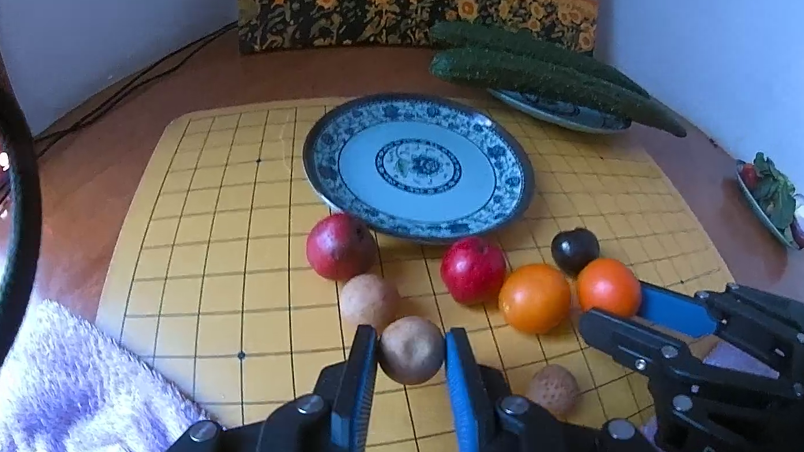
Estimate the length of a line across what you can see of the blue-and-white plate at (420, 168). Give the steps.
Real size ≈ 14.6 cm
Edge pixels: (306, 139), (532, 196)
Size in the image = √((532 - 306)² + (196 - 139)²) = 233 px
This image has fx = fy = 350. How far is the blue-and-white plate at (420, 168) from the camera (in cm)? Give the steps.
Depth = focal length · real size / size in the image = 350 · 14.6 / 233 = 21.9 cm
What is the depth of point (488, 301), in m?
0.174
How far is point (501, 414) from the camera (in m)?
0.075
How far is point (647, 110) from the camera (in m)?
0.264
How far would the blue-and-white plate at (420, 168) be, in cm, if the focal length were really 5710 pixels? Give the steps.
Depth = focal length · real size / size in the image = 5710 · 14.6 / 233 = 357.8 cm
